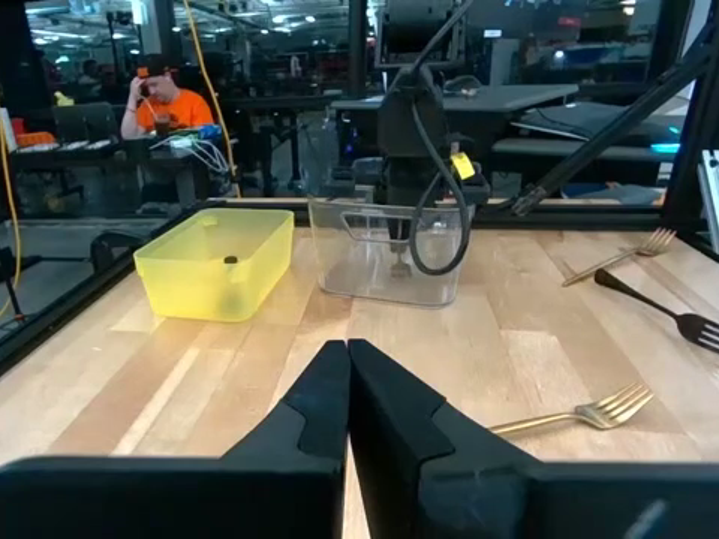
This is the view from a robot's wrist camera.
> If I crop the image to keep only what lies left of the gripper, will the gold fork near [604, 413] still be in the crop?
no
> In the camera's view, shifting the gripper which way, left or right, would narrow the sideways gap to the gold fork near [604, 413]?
right
